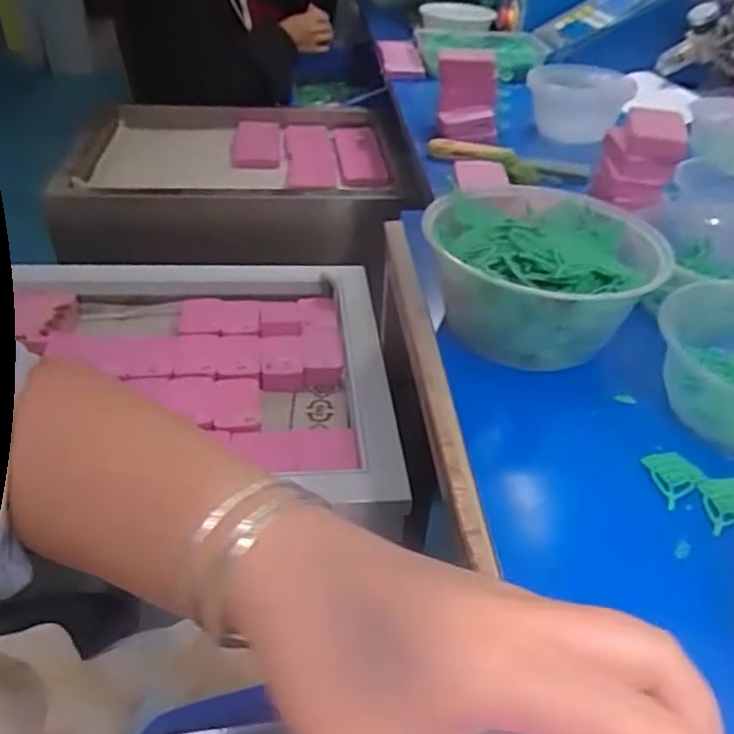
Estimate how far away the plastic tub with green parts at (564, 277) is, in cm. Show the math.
Edges: (435, 262), (674, 262)
Real size ~ 17.4 cm
Size in the image = 674 - 435 = 239 px
Focal length ~ 670 px
Depth = focal length * real size / size in the image = 670 * 17.4 / 239 = 48.8 cm
